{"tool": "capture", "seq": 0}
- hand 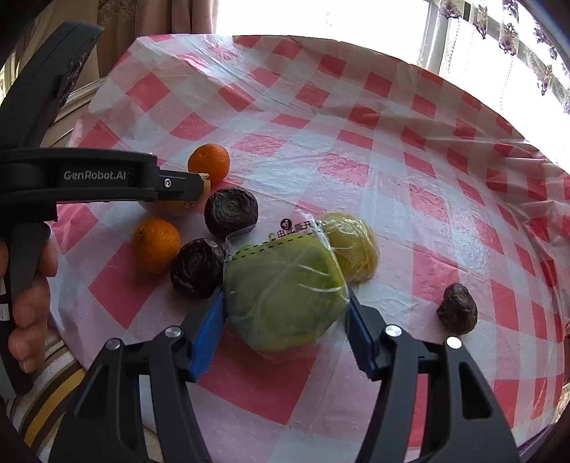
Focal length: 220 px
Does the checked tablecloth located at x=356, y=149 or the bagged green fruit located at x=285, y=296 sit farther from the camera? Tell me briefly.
The checked tablecloth.
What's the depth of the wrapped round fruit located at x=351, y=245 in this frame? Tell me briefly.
Around 13.4 centimeters.
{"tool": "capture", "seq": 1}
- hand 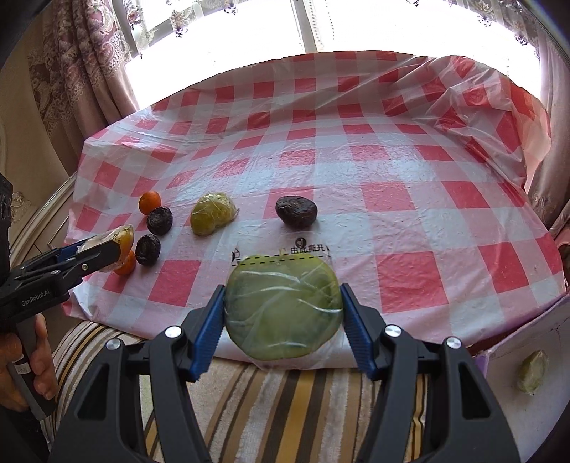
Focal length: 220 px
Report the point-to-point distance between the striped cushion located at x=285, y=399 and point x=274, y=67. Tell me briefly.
My estimate is 66.4 centimeters.
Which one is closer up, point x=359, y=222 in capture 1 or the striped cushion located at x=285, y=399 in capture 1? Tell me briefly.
The nearer one is the striped cushion located at x=285, y=399 in capture 1.
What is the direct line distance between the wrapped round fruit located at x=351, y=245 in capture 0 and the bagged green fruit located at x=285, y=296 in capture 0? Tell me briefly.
Approximately 5.9 centimeters.
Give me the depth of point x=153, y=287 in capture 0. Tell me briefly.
Point x=153, y=287 in capture 0 sits about 13.0 centimeters away.
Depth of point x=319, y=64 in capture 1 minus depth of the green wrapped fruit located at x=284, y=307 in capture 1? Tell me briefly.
34.8 centimeters behind.
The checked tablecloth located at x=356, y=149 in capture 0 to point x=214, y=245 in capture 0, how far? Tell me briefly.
Close to 25.3 centimeters.
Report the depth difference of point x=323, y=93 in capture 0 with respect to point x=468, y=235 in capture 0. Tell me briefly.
18.5 centimeters behind.
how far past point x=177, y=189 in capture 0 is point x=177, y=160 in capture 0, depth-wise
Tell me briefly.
By about 11.5 centimeters.
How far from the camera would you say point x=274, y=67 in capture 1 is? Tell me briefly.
Roughly 47.0 centimeters.
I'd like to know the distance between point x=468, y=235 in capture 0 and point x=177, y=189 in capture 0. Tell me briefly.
Somewhere around 29.7 centimeters.
